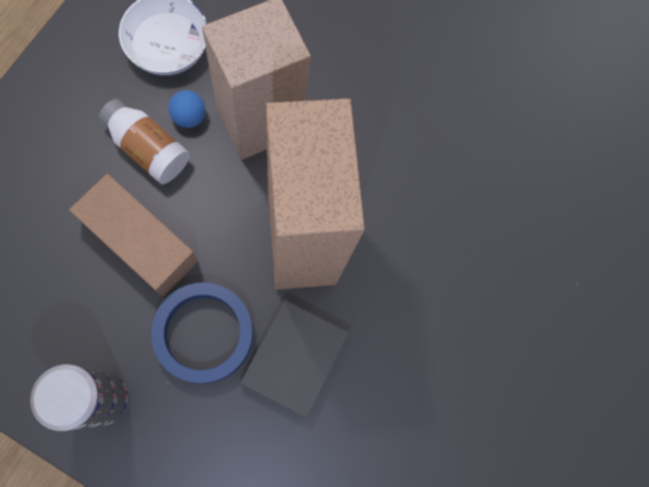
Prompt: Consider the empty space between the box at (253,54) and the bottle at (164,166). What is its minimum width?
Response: 49 mm.

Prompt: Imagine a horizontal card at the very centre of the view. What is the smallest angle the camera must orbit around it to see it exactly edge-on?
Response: 76°.

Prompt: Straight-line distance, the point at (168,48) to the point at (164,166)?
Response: 160 mm.

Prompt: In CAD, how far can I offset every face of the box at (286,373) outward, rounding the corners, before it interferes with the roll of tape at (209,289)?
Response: 8 mm.

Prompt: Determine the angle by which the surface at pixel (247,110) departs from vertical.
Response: 0°.

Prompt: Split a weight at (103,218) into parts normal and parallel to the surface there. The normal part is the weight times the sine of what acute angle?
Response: 90°.

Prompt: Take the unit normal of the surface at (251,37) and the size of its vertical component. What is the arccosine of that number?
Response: 0°.

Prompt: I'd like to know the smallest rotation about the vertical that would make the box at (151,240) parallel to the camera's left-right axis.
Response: 42°.

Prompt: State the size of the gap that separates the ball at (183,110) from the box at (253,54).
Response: 12 mm.

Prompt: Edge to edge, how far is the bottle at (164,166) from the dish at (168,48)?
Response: 43 mm.

